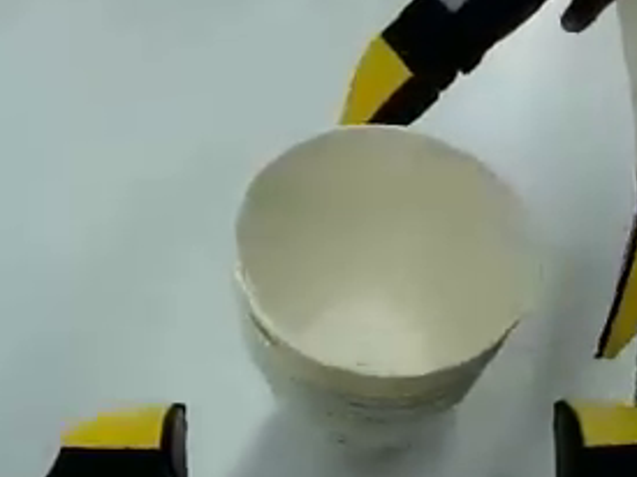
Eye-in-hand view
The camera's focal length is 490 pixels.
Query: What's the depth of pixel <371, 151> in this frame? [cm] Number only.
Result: 13.6
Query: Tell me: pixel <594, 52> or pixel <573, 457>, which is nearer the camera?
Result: pixel <573, 457>
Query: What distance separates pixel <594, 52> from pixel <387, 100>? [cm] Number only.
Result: 36.9
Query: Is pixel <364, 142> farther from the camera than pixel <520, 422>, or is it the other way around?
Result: pixel <520, 422>
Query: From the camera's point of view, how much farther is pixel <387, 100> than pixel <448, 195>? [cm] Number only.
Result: 3.0
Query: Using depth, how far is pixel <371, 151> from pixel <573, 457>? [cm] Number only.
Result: 9.5
